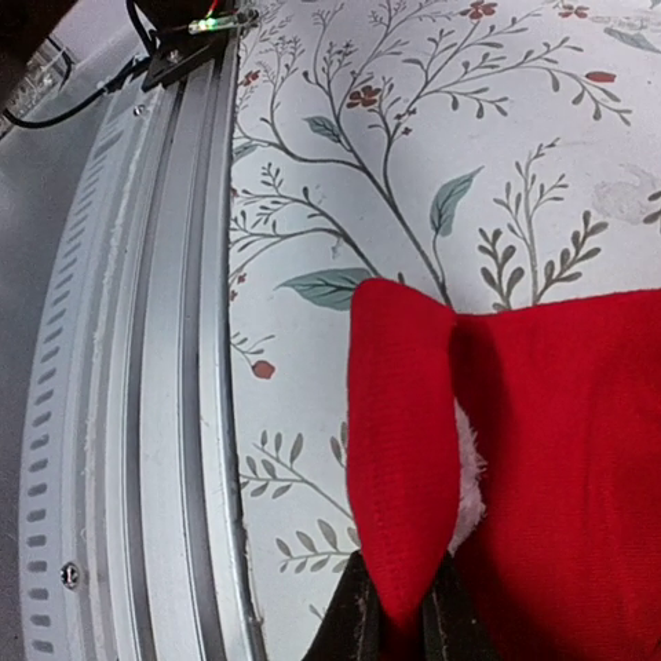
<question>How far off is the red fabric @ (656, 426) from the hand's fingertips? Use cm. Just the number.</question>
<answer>6.2</answer>
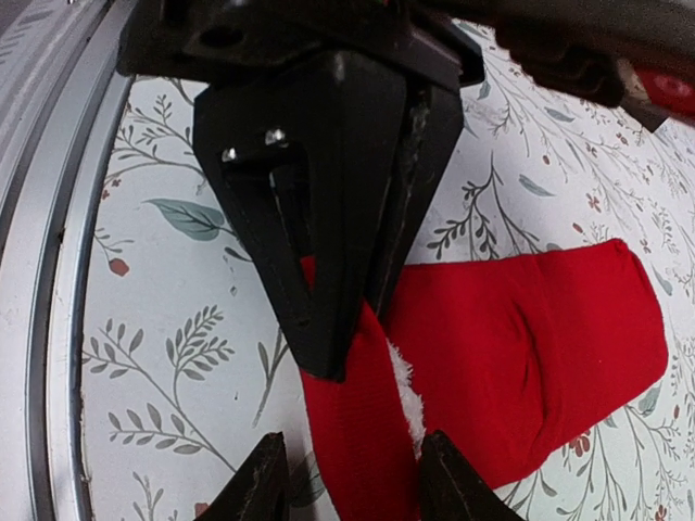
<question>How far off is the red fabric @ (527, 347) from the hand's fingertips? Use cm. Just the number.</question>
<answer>7.9</answer>
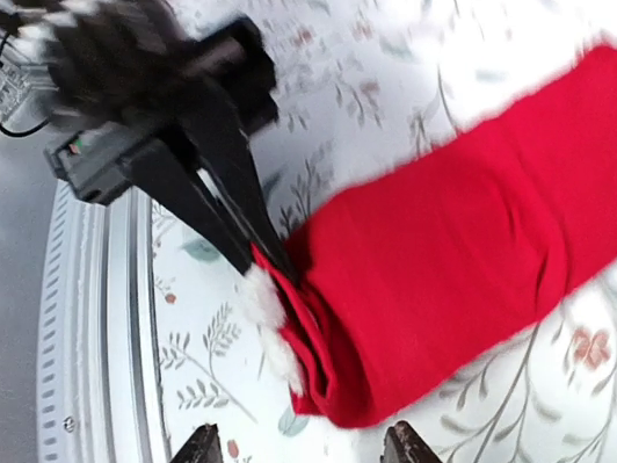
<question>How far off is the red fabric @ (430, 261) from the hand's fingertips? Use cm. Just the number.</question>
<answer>7.7</answer>
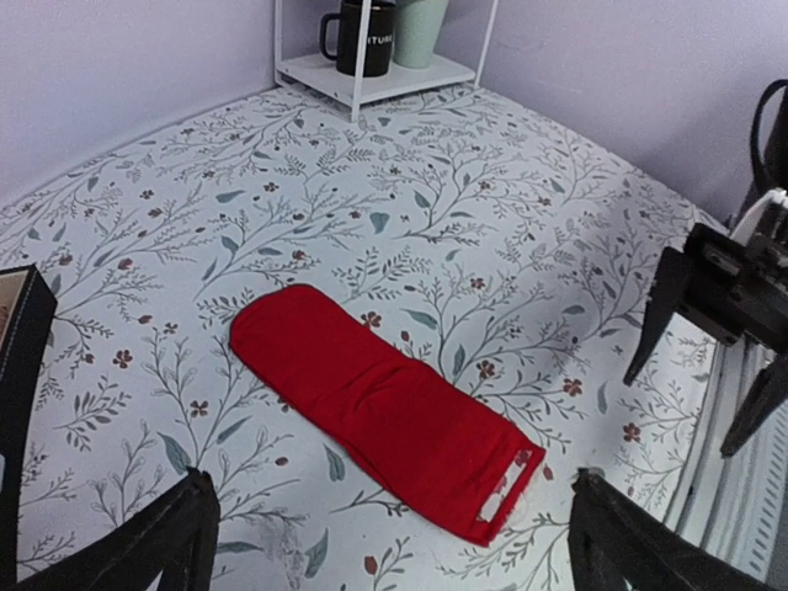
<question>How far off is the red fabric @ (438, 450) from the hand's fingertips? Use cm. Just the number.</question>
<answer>17.1</answer>
